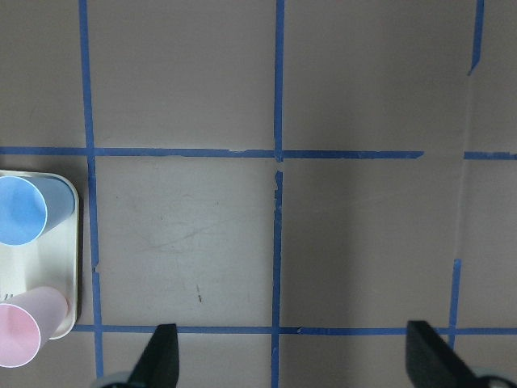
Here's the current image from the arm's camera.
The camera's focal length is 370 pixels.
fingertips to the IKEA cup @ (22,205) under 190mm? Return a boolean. false
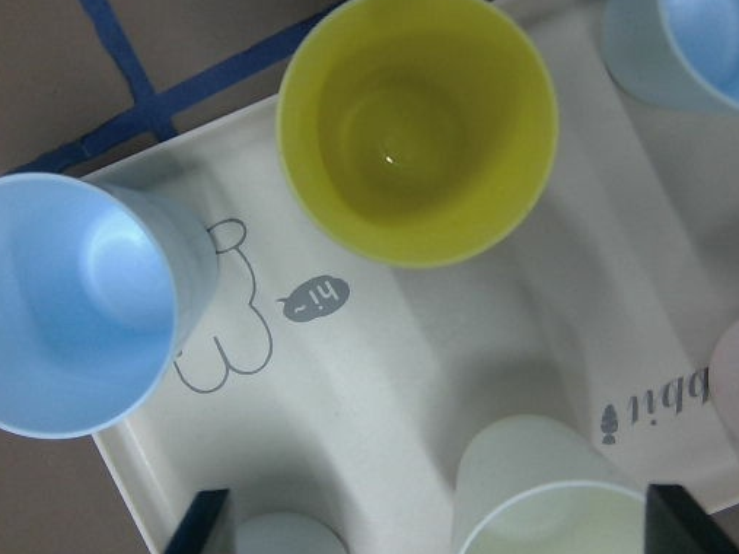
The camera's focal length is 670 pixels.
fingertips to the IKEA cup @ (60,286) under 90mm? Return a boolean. false
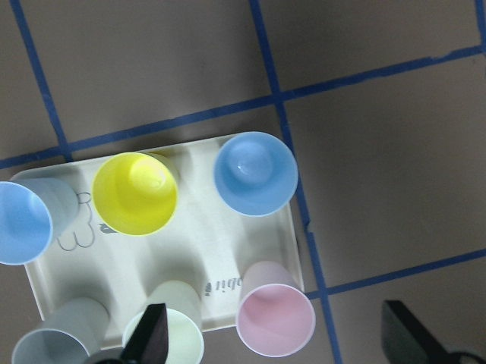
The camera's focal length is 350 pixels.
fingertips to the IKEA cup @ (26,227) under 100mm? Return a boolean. false
